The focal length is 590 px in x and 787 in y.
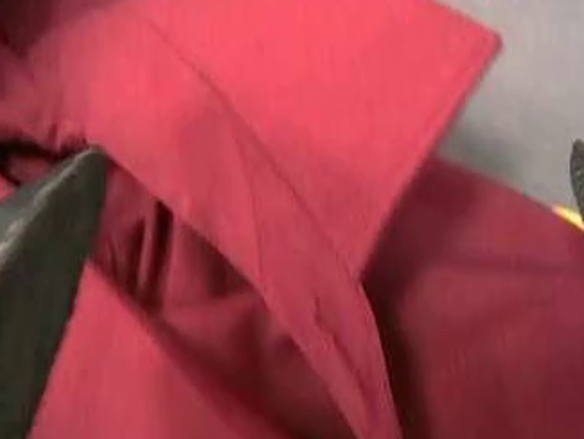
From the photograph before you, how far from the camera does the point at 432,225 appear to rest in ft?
0.584

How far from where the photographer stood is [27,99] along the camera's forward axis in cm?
20.3

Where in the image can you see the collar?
(241, 78)

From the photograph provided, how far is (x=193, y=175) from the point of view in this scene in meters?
0.175

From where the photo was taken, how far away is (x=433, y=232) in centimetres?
17.7

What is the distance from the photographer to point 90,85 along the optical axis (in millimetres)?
197

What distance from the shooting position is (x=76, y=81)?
0.200 m

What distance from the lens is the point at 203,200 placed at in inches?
6.75
